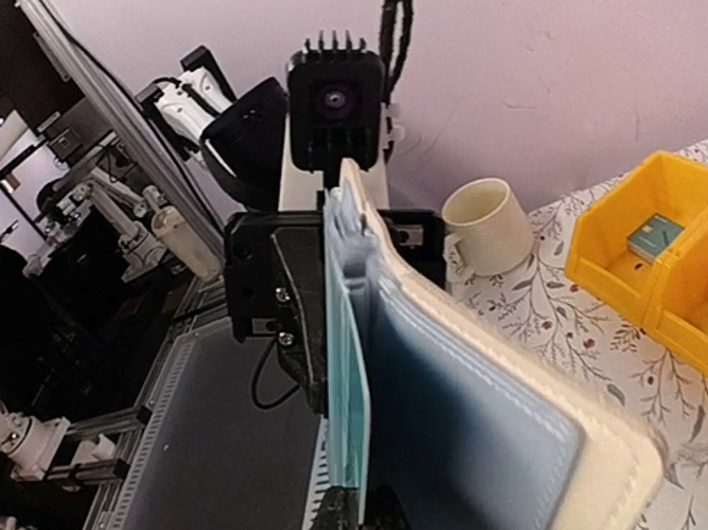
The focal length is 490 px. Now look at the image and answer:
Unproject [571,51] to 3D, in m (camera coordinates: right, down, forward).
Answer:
(0.289, -0.282, 0.565)

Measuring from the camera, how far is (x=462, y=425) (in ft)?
0.27

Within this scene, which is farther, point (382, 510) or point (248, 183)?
point (248, 183)

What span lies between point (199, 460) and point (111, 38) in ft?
2.04

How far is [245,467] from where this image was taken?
57.3cm

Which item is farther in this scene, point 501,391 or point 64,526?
point 64,526

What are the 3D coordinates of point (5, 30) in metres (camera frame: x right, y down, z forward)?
(-0.618, -0.410, 0.647)

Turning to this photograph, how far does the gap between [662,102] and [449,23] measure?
33.2cm

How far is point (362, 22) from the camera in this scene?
0.58 m

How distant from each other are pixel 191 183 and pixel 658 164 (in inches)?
25.78

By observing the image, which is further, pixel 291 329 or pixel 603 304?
pixel 603 304

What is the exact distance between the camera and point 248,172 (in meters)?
0.27

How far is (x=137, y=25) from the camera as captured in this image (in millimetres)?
593

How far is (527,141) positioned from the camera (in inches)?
25.77

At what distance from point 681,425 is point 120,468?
2.508 ft

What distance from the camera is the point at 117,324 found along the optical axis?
3537mm

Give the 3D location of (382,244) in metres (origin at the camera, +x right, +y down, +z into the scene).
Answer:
(0.006, -0.004, 0.105)

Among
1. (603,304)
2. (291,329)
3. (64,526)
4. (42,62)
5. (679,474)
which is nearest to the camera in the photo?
(291,329)

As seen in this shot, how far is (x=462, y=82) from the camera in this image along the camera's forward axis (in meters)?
0.61

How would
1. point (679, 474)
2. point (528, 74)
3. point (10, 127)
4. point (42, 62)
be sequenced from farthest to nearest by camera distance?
point (10, 127) > point (42, 62) > point (528, 74) > point (679, 474)

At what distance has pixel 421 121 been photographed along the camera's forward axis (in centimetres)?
65.6

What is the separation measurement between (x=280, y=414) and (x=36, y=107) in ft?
2.23

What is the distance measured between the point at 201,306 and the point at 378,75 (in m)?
0.91
